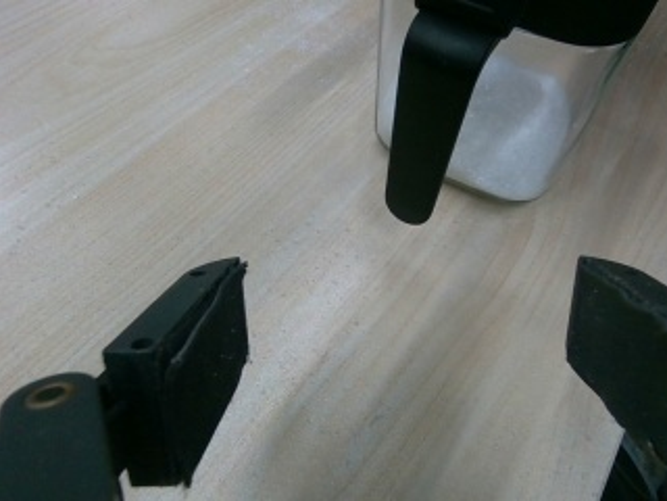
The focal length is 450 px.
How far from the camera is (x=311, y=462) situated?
0.403 ft

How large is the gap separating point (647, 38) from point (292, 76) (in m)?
0.18

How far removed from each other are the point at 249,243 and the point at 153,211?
0.04m

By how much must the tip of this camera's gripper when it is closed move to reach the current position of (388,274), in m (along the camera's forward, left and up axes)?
(0.040, 0.001, -0.001)

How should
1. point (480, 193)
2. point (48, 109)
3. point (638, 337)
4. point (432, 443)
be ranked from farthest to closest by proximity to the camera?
1. point (48, 109)
2. point (480, 193)
3. point (432, 443)
4. point (638, 337)

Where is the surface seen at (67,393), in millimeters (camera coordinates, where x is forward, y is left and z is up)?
(64, 36, -19)

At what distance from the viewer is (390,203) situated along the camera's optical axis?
13.5 centimetres

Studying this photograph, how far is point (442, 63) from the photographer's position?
0.10 meters

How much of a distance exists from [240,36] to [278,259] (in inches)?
5.10

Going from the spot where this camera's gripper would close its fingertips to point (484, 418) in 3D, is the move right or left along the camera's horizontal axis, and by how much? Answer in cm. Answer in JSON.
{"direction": "right", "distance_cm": 2.4}

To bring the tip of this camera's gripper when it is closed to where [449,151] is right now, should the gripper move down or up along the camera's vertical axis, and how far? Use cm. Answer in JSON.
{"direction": "up", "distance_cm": 3.3}

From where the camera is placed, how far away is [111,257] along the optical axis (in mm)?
159

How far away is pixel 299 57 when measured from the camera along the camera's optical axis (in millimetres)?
215

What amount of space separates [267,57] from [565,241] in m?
0.16

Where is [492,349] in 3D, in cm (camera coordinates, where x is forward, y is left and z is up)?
(13.7, -5.0, -3.1)

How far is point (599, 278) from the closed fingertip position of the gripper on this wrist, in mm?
44

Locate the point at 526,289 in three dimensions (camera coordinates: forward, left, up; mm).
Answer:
(147, -65, -13)

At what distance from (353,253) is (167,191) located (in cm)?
7.4

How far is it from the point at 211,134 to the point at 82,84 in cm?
6.8

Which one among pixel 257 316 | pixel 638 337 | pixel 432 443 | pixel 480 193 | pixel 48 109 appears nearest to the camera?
pixel 638 337

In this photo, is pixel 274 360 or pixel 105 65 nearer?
pixel 274 360

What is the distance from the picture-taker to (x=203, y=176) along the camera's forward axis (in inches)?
7.00

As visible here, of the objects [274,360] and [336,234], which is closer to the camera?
[274,360]

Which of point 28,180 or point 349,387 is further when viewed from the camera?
point 28,180

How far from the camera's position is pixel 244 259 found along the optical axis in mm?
158

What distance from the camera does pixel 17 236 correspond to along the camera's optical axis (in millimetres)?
165

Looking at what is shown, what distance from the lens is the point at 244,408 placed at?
0.13 metres
